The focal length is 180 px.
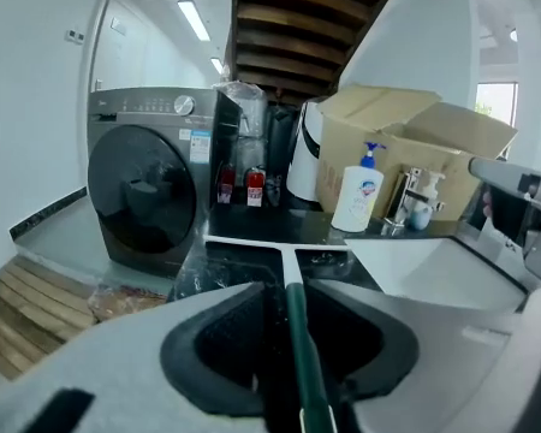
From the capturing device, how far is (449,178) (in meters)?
0.426

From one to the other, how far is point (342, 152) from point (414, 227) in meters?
0.355

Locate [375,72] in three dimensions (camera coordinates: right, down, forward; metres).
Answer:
(0.967, -1.314, 1.213)

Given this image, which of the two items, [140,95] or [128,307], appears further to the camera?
[128,307]

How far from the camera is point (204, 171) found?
599 mm

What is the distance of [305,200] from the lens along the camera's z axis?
1.434 metres

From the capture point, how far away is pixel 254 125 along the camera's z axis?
1320mm

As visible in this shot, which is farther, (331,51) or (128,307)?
(331,51)

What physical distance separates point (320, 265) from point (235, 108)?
0.803 meters

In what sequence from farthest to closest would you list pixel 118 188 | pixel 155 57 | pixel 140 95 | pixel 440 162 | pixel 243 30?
1. pixel 155 57
2. pixel 243 30
3. pixel 118 188
4. pixel 140 95
5. pixel 440 162

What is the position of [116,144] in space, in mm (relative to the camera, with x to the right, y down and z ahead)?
(-551, -237, 507)

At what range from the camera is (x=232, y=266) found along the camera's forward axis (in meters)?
0.252

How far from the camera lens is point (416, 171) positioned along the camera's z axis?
38.1 centimetres

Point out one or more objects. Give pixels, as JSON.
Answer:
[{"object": "squeegee", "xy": [298, 336]}]

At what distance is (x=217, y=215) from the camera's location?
0.370 meters

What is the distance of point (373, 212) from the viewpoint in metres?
0.493

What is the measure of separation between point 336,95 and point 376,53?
1.199m

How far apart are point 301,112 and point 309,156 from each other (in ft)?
1.419
